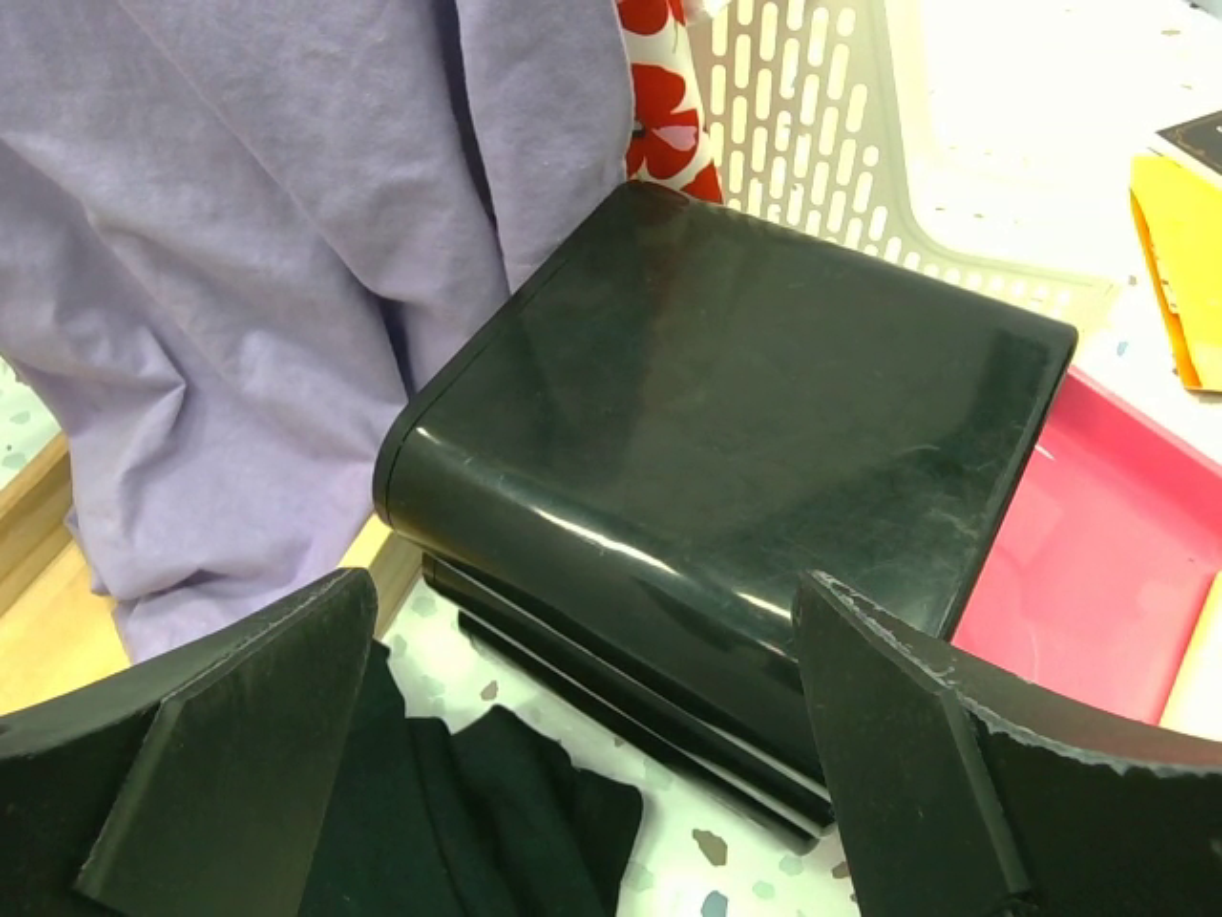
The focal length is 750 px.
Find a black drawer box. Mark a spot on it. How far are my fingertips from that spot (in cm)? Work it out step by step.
Where the fingertips would meet: at (582, 588), depth ≈ 14.8 cm
Black drawer box: at (764, 440), depth ≈ 24.3 cm
Ahead = object depth - fingertip depth = 24.3 - 14.8 = 9.5 cm
Right of the fingertips ≈ 5.4 cm
Down from the fingertips ≈ -3.2 cm
Straight-line distance = √(ahead² + right² + down²) = √(9.5² + 5.4² + (-3.2)²) = 11.4 cm
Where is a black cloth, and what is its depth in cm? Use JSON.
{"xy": [476, 824], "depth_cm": 29.5}
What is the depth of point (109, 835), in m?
0.071
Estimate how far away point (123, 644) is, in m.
0.402
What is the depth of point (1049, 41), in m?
0.686
